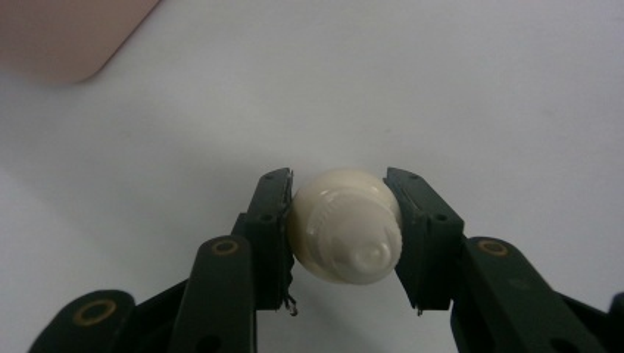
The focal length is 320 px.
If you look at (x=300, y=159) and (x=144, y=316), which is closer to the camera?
(x=144, y=316)

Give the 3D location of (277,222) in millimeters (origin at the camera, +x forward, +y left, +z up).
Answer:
(75, 8, -11)

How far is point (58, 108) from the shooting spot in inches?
5.60

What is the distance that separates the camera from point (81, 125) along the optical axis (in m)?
0.143

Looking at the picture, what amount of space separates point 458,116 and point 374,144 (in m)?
0.041

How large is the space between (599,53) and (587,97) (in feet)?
0.069

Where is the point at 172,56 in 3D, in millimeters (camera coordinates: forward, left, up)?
(143, 62, 54)

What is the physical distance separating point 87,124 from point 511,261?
167 mm

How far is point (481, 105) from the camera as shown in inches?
5.78

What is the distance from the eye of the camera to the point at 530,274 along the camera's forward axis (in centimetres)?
6.2

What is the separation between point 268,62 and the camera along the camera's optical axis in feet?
0.473

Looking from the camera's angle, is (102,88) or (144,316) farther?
(102,88)

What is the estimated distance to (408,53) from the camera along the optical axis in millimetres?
146

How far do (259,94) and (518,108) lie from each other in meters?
0.119

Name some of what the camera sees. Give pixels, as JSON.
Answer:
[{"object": "small cream bottle", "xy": [346, 224]}]

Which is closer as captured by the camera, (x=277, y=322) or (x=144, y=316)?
(x=144, y=316)

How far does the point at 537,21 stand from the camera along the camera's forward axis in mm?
147

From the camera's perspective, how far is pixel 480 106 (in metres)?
0.147
